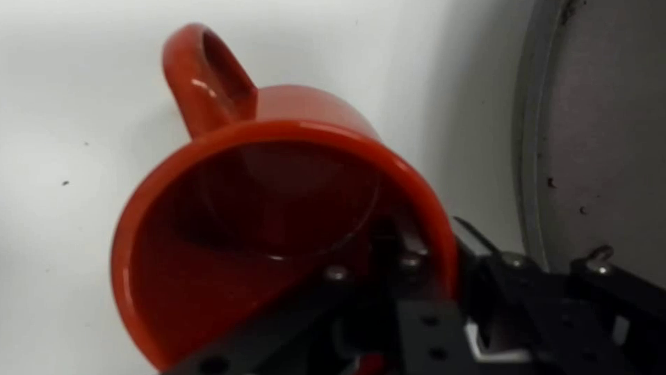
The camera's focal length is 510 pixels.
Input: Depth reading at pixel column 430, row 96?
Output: 0.218 m
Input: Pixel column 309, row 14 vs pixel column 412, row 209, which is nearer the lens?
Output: pixel column 412, row 209
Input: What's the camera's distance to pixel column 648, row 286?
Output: 0.120 m
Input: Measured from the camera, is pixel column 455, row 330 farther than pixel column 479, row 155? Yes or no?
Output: no
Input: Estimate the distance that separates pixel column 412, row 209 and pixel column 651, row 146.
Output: 0.152 m
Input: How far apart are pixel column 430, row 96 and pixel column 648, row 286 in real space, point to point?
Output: 0.120 m
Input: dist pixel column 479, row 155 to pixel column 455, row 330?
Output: 0.143 m
